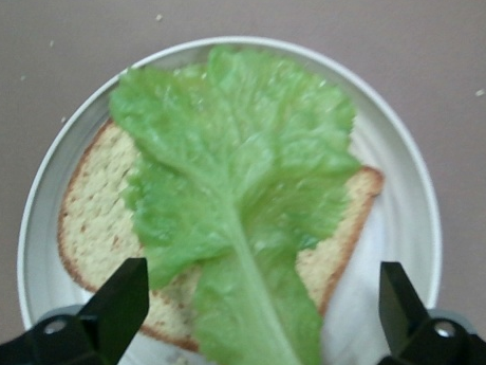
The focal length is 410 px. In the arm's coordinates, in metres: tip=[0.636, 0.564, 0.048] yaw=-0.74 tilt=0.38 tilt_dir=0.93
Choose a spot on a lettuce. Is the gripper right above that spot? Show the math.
Lettuce: pixel (240, 196)
Where the gripper would land: (268, 270)
Error right in the picture ≈ -0.011 m
Error up in the picture ≈ 0.030 m
Picture right, in the arm's axes = (cos(yaw), sin(yaw)) = (cos(-0.74), sin(-0.74)) = (0.738, -0.674)
Picture up, in the arm's axes = (-sin(yaw), cos(yaw)) = (0.674, 0.738)
Move = error right × picture right + error up × picture up = -0.011 × (0.738, -0.674) + 0.030 × (0.674, 0.738) = (0.012, 0.030) m
Target = tip + move = (0.636, 0.564) + (0.012, 0.030) = (0.648, 0.594) m
Length of the move = √(0.012² + 0.030²) = 0.032 m
Lined up (within 0.02 m)? 0.032 ≥ 0.02, so no
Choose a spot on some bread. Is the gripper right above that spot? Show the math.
Bread: pixel (97, 215)
Where the gripper would land: (268, 270)
Error right in the picture ≈ -0.083 m
Error up in the picture ≈ 0.024 m
Picture right, in the arm's axes = (cos(yaw), sin(yaw)) = (cos(-0.74), sin(-0.74)) = (0.738, -0.674)
Picture up, in the arm's axes = (-sin(yaw), cos(yaw)) = (0.674, 0.738)
Move = error right × picture right + error up × picture up = -0.083 × (0.738, -0.674) + 0.024 × (0.674, 0.738) = (-0.045, 0.074) m
Target = tip + move = (0.636, 0.564) + (-0.045, 0.074) = (0.591, 0.638) m
Length of the move = √((-0.045)² + 0.074²) = 0.087 m
Lined up (within 0.02 m)? 0.087 ≥ 0.02, so no
